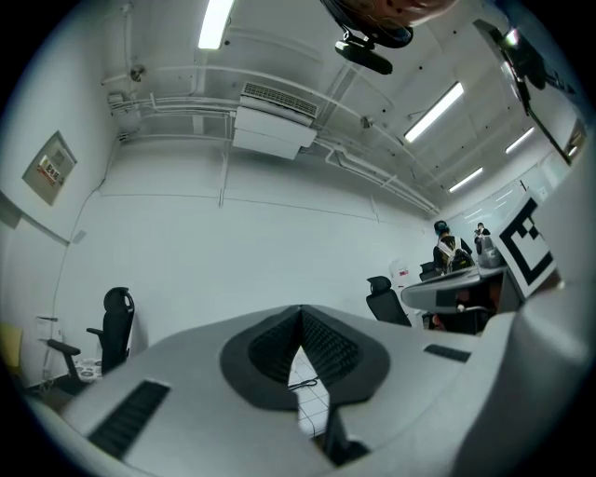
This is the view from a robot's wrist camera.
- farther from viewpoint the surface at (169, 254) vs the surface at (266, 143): The surface at (266, 143)
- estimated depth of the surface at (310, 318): 0.09 metres
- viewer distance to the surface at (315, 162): 2.21 metres
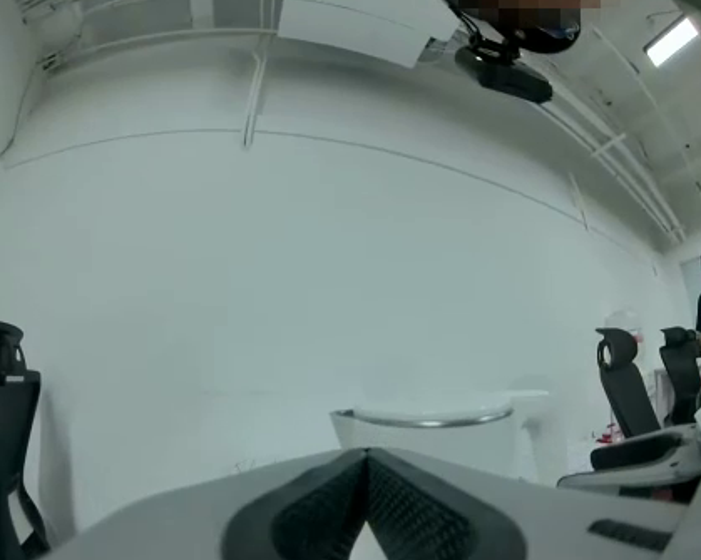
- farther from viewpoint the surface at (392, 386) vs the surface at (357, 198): The surface at (357, 198)
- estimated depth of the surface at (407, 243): 1.05 metres
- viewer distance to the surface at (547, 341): 1.11 metres
